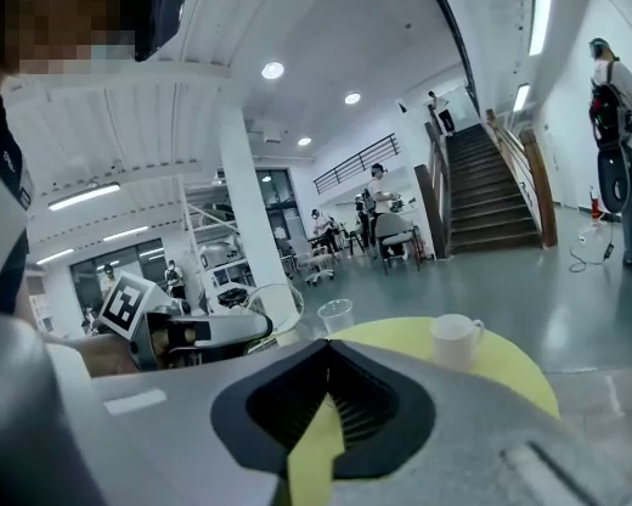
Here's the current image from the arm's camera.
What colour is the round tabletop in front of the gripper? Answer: The round tabletop is yellow.
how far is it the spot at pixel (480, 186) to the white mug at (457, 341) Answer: approximately 3.47 m
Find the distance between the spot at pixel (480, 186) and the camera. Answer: approximately 2.29 m
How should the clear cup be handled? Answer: Grip it gently so it isn't crushed.
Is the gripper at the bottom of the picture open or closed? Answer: The gripper is partly open, with a gap between its jaws that narrows to where the tips meet or nearly meet.
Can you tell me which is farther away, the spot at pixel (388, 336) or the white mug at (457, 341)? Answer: the spot at pixel (388, 336)
